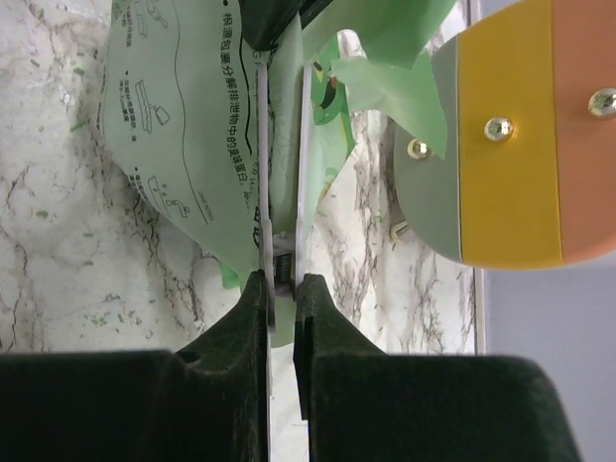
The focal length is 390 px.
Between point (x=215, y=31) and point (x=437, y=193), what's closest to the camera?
point (x=215, y=31)
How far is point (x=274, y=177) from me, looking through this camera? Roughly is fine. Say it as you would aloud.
fourteen centimetres
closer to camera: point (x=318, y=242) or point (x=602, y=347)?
point (x=318, y=242)
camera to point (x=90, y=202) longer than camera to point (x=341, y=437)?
yes
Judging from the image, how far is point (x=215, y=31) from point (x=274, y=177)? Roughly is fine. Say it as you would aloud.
seven centimetres
